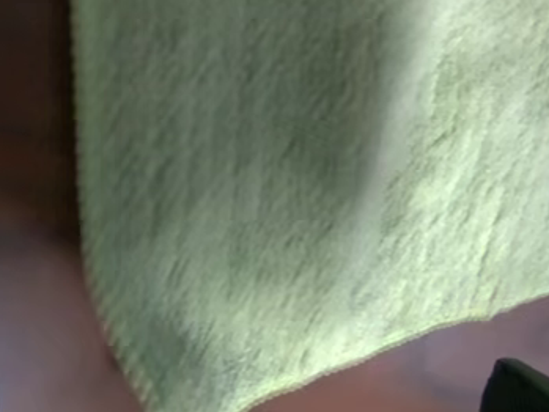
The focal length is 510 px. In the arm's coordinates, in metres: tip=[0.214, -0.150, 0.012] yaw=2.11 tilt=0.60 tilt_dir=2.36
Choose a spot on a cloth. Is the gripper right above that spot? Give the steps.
Cloth: pixel (392, 96)
Spot straight below the gripper: (163, 319)
Gap right in the picture ~ 0.067 m
Gap up in the picture ~ 0.046 m
Picture right, in the arm's axes = (cos(yaw), sin(yaw)) = (cos(2.11), sin(2.11)) = (-0.513, 0.858)
Picture up, in the arm's axes = (-sin(yaw), cos(yaw)) = (-0.858, -0.513)
Move = gap right * picture right + gap up * picture up = 0.067 * (-0.513, 0.858) + 0.046 * (-0.858, -0.513) = (-0.074, 0.034) m
New position = tip + move = (0.214, -0.150) + (-0.074, 0.034) = (0.140, -0.116) m
Length of the move = sqrt((-0.074)**2 + 0.034**2) = 0.081 m
Lined up (within 0.02 m)? 0.081 >= 0.02, so no
